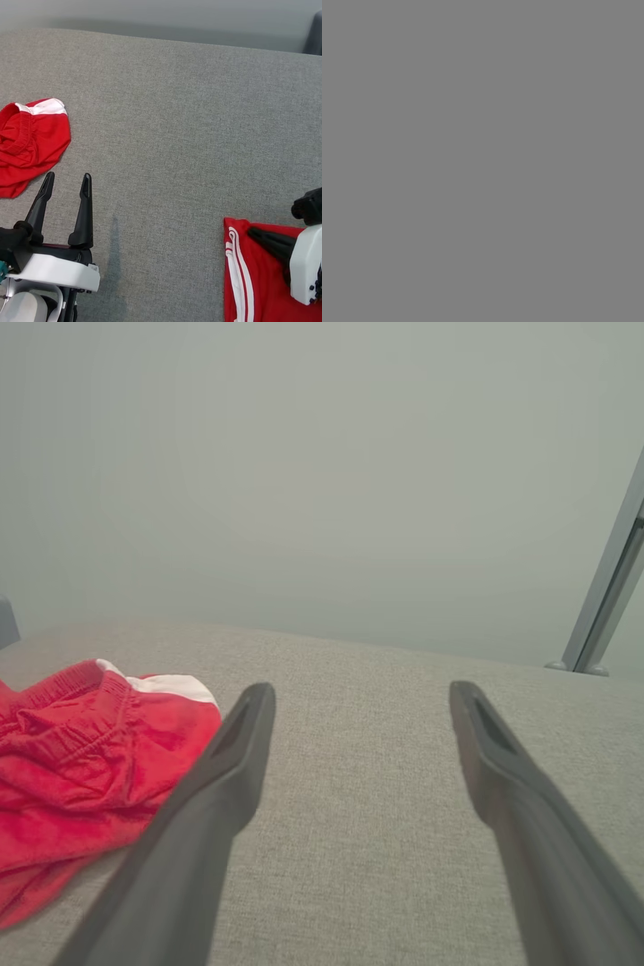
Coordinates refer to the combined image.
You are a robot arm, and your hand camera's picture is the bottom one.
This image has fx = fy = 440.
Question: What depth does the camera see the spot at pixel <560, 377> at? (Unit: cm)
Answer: 52.5 cm

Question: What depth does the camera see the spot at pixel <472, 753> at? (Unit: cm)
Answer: 8.3 cm

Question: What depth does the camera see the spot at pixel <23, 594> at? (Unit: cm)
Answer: 77.7 cm

